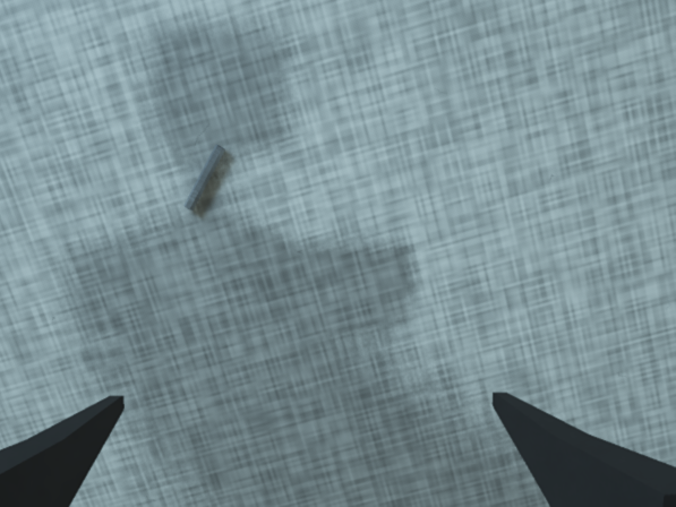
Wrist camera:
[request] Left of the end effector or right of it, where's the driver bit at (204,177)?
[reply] left
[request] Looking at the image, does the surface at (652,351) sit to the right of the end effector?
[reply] yes
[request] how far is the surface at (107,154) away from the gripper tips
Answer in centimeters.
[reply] 21.1 centimeters
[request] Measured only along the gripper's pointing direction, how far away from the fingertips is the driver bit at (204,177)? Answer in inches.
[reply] 6.0 inches
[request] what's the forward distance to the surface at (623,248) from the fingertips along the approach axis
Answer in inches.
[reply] 6.0 inches
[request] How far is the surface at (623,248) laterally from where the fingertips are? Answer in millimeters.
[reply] right by 193 millimeters
